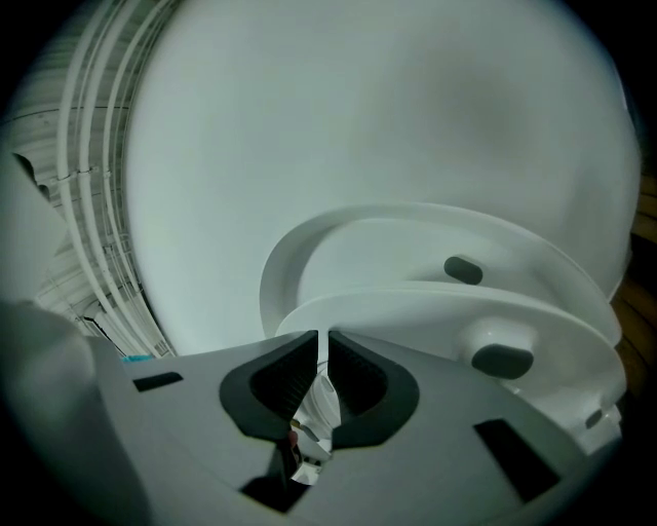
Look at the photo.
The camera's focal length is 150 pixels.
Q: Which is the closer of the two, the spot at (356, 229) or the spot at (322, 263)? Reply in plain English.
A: Between the spot at (356, 229) and the spot at (322, 263), the one more in the foreground is the spot at (356, 229).
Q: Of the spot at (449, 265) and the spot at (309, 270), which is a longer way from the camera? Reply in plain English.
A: Between the spot at (309, 270) and the spot at (449, 265), the one that lies farther from the camera is the spot at (309, 270).
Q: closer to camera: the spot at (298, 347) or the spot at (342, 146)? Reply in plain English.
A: When the spot at (298, 347) and the spot at (342, 146) are compared by distance to the camera, the closer is the spot at (298, 347).
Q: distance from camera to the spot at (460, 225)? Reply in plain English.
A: Looking through the camera, the spot at (460, 225) is about 101 millimeters away.
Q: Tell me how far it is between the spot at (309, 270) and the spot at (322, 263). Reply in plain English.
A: A straight line from the spot at (309, 270) to the spot at (322, 263) would be 19 millimeters long.
